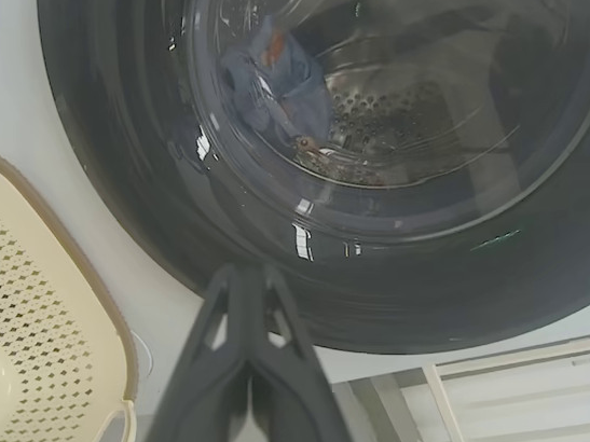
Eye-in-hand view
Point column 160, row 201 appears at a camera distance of 427 millimetres.
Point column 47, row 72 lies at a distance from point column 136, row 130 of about 78 millimetres.
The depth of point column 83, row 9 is 360 millimetres.
